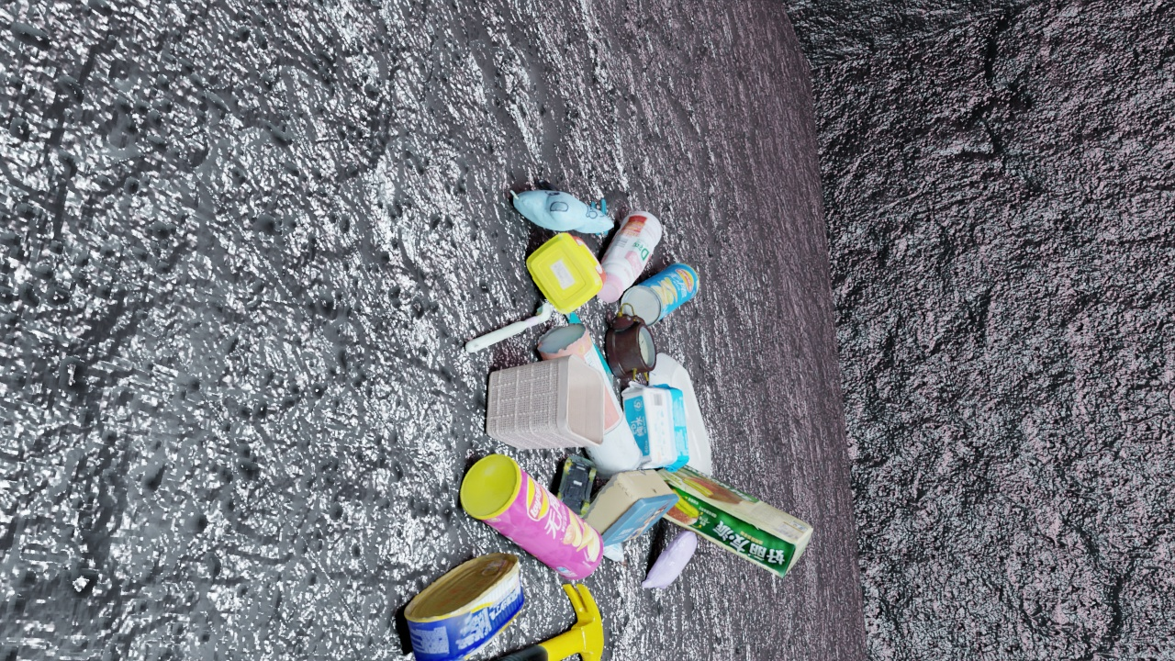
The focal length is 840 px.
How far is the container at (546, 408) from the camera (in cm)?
95.9
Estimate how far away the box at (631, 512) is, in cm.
112.4
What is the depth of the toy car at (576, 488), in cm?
106.3
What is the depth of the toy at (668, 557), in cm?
128.0
